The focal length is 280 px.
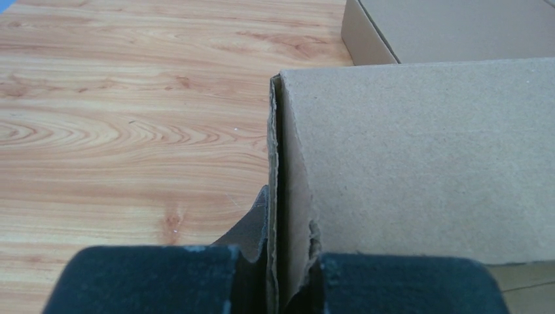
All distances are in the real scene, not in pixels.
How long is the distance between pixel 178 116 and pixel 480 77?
0.892 ft

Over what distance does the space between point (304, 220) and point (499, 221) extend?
2.17 inches

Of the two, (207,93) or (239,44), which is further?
(239,44)

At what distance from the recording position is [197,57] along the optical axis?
1.191 ft

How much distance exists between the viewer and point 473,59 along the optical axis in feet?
0.930

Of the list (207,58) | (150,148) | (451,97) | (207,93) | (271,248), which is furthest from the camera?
(207,58)

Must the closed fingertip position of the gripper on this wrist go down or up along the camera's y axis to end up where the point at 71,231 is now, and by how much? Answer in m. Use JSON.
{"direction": "down", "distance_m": 0.041}

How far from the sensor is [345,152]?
3.65 inches

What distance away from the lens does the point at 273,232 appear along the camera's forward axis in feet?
0.291

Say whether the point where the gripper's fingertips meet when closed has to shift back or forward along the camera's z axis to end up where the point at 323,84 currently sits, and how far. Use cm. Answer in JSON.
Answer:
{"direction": "back", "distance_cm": 3.6}

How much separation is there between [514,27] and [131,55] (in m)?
0.463

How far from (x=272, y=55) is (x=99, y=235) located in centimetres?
28.0

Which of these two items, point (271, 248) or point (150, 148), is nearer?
point (271, 248)

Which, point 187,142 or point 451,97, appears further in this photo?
point 187,142

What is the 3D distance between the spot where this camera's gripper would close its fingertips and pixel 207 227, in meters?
0.115

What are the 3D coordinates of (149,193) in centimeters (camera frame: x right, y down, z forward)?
(-11.9, 3.0, 25.2)

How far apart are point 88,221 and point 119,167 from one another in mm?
55

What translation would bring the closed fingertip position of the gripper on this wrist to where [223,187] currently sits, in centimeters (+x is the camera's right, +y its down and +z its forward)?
(-5.3, 0.8, 11.0)

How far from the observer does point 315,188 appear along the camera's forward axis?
0.277 feet

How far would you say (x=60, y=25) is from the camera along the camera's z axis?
1.273 ft

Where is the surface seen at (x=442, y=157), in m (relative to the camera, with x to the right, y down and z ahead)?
(0.052, -0.001, 0.092)

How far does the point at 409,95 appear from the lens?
0.359 ft

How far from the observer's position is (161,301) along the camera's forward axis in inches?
1.16

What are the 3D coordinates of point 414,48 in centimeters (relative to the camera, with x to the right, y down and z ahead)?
(13.6, -11.5, 29.0)

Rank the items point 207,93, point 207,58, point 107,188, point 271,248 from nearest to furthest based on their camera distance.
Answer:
point 271,248, point 107,188, point 207,93, point 207,58

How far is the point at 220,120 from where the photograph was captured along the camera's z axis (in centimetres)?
30.5

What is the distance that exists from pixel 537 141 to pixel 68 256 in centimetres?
29.5
